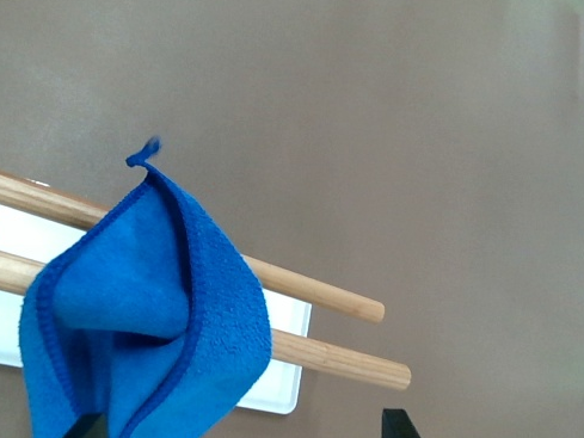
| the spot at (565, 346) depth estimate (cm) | 52.7 |
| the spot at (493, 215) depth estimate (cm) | 52.8 |
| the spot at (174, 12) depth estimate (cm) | 40.0 |
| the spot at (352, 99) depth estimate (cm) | 47.2 |
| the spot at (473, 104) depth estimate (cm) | 56.7 |
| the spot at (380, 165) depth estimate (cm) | 46.6 |
